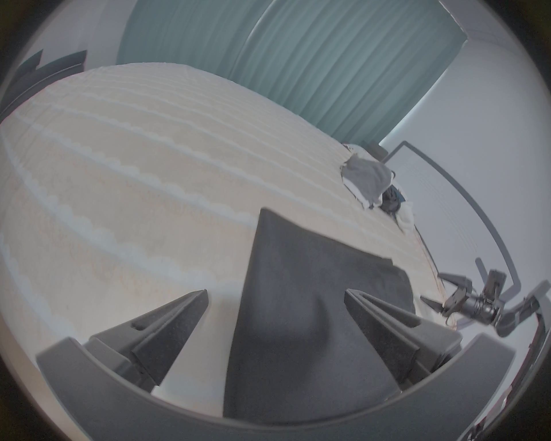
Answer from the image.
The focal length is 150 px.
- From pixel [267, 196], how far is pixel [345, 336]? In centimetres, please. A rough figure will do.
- 19 centimetres
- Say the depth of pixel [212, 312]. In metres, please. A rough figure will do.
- 0.09 metres
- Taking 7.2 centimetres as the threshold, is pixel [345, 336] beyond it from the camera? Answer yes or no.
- yes
